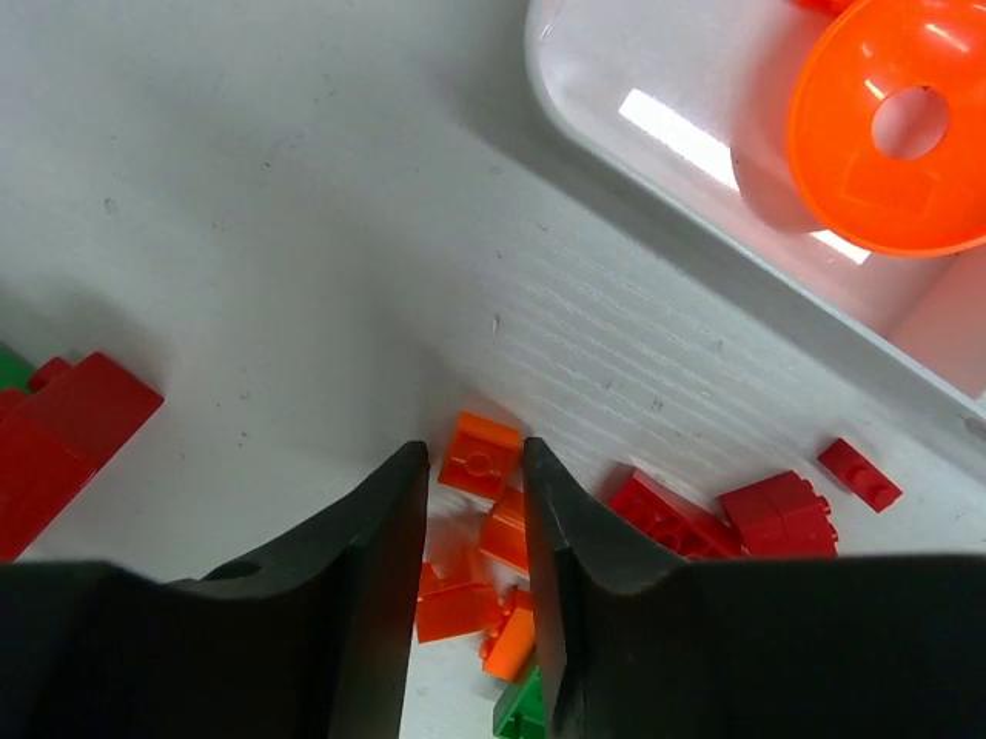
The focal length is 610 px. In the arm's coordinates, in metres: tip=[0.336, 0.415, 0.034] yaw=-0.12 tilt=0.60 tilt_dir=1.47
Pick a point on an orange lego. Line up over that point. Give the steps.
Orange lego: pixel (481, 461)
Spot straight below the gripper: (474, 452)
Gap right in the picture: about 0.002 m
Gap up in the picture: about -0.001 m
Picture right, in the arm's axes = (cos(yaw), sin(yaw)) = (cos(-0.12), sin(-0.12)) = (0.993, -0.120)
Picture up, in the arm's axes = (-sin(yaw), cos(yaw)) = (0.120, 0.993)
Move = gap right * picture right + gap up * picture up = 0.002 * (0.993, -0.120) + (-0.001) * (0.120, 0.993) = (0.002, -0.001) m
Target = tip + move = (0.336, 0.415) + (0.002, -0.001) = (0.338, 0.414) m
Distance to move = sqrt(0.002^2 + (-0.001)^2) = 0.002 m
Lined up before the move (within 0.02 m)? 0.002 < 0.02, so yes
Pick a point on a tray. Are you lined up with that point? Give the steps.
Tray: pixel (647, 93)
Spot straight below the gripper: (474, 452)
Gap right in the picture: about 0.038 m
Gap up in the picture: about 0.079 m
Picture right, in the arm's axes = (cos(yaw), sin(yaw)) = (cos(-0.12), sin(-0.12)) = (0.993, -0.120)
Picture up, in the arm's axes = (-sin(yaw), cos(yaw)) = (0.120, 0.993)
Move = gap right * picture right + gap up * picture up = 0.038 * (0.993, -0.120) + 0.079 * (0.120, 0.993) = (0.047, 0.074) m
Target = tip + move = (0.336, 0.415) + (0.047, 0.074) = (0.383, 0.489) m
Distance to move = sqrt(0.047^2 + 0.074^2) = 0.088 m
Lined up (within 0.02 m)? 0.088 >= 0.02, so no
